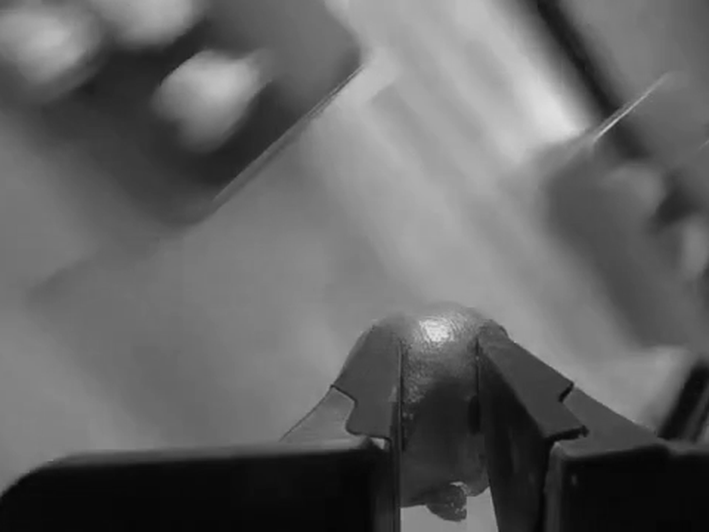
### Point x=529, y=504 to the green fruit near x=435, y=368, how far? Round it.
0.03m

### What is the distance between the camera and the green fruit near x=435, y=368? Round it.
0.09m

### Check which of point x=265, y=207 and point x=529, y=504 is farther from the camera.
point x=265, y=207

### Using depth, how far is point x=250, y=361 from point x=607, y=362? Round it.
0.26m

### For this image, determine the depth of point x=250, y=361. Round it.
0.25m

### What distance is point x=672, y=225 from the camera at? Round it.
0.35m

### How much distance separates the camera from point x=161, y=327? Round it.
0.24m

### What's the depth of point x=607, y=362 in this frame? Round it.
0.34m

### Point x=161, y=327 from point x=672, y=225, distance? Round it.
0.36m

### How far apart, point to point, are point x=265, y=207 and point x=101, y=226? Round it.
0.08m

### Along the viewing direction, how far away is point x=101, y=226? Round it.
0.24m

